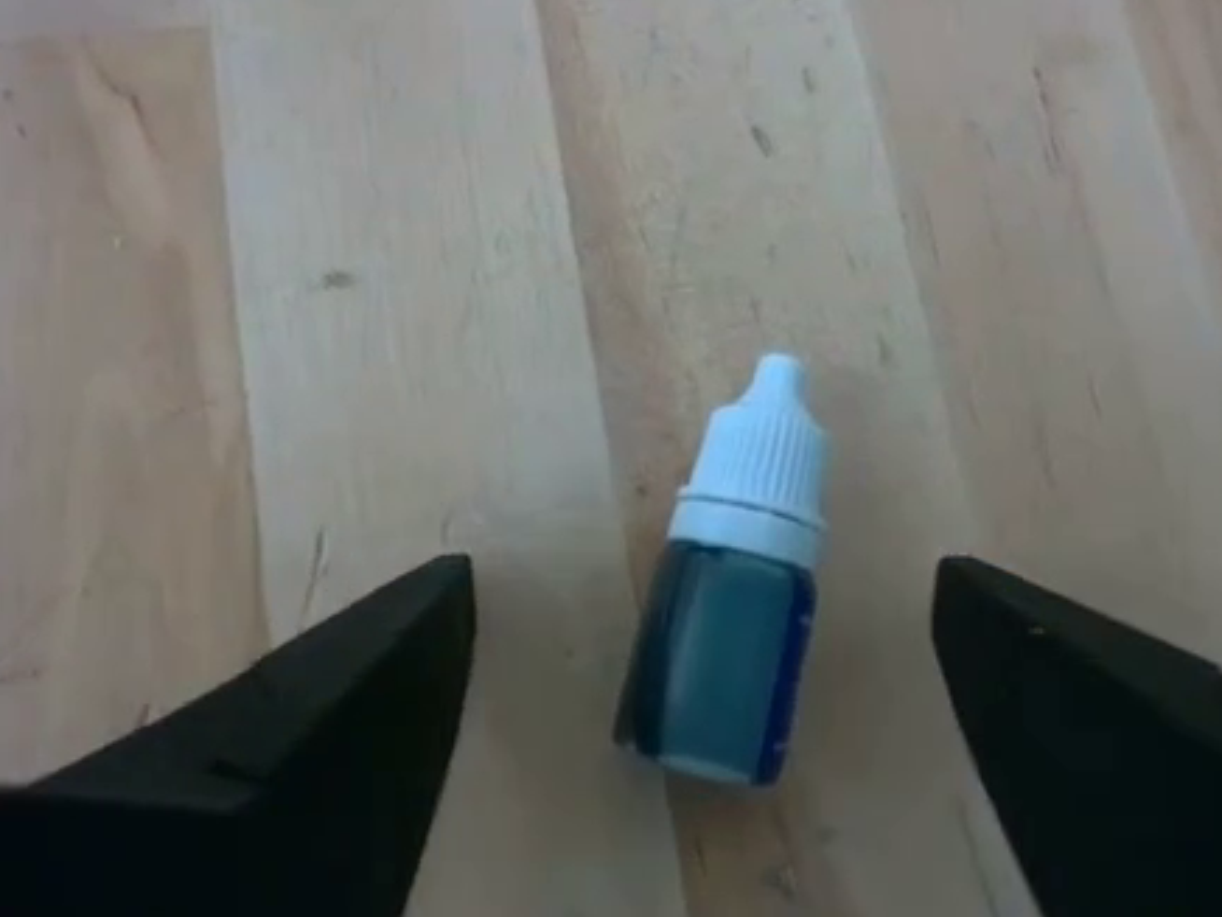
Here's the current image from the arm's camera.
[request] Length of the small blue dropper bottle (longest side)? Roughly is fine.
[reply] Roughly 5 cm.
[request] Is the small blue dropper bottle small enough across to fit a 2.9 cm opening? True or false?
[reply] True.
